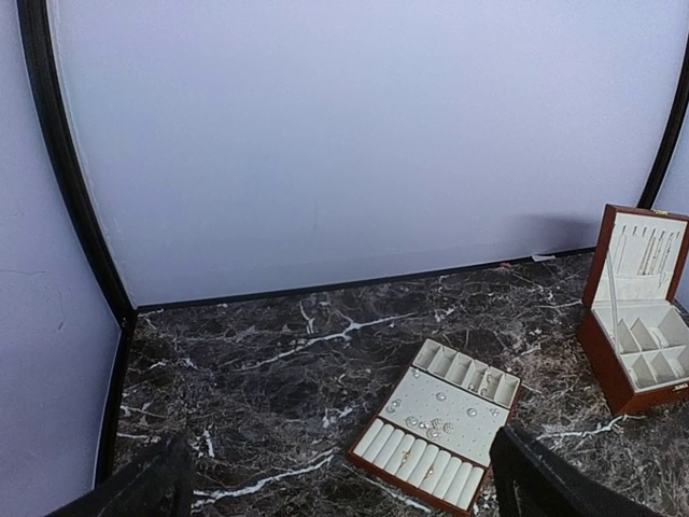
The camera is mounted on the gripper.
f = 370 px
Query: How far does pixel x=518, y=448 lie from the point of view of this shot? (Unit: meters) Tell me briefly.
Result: Maybe 0.077 m.
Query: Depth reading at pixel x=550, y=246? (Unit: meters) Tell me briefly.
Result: 0.737 m from the camera.
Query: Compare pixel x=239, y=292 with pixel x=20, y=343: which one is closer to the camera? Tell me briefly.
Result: Pixel x=20, y=343 is closer to the camera.
